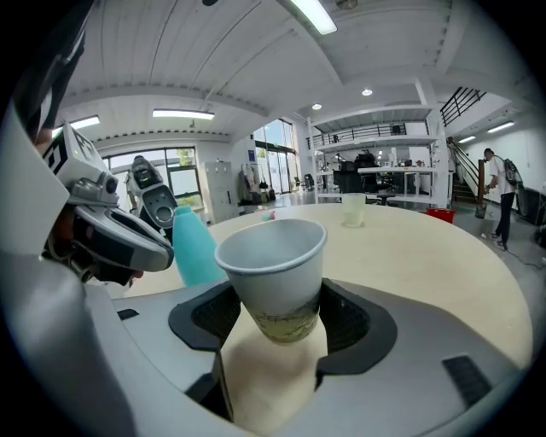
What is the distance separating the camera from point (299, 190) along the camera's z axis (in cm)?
657.1

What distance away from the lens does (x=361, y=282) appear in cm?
16.4

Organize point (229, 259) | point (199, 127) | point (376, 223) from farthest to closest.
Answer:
point (199, 127), point (376, 223), point (229, 259)

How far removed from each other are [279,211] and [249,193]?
3.990 metres

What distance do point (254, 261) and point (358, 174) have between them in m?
1.863

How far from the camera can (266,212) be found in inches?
28.40

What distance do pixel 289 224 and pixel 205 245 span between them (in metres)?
0.145

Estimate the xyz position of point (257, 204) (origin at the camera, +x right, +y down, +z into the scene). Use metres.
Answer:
(-0.796, -0.493, 4.616)

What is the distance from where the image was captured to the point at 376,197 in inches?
56.78

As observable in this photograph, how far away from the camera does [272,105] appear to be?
245.3 cm

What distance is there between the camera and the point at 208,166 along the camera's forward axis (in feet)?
10.283

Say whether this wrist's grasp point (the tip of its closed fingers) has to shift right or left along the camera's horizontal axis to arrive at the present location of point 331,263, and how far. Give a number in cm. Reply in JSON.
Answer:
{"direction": "right", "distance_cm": 10.4}

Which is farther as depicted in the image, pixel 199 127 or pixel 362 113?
pixel 199 127

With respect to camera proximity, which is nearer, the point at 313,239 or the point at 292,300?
the point at 292,300

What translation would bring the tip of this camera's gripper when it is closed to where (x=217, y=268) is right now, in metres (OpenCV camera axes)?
(-0.092, 0.027, 0.080)

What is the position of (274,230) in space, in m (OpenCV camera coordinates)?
(-0.004, 0.011, 0.106)

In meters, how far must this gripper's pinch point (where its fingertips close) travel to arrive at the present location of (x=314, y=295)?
0.045

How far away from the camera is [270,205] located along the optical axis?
423.6cm

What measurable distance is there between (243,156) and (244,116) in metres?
1.681

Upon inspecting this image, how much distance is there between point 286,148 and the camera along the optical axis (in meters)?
5.820

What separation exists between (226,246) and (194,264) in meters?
0.128

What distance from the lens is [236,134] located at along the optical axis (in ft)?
11.869

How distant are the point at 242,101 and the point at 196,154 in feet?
6.983

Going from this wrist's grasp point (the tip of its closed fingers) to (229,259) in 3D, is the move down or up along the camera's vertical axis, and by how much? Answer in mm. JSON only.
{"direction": "up", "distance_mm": 24}

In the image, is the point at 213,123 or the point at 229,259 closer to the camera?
the point at 229,259

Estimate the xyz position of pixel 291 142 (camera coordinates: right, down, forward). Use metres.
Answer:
(0.618, -3.827, 6.017)

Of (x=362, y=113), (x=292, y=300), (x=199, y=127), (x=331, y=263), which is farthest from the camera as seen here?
(x=199, y=127)
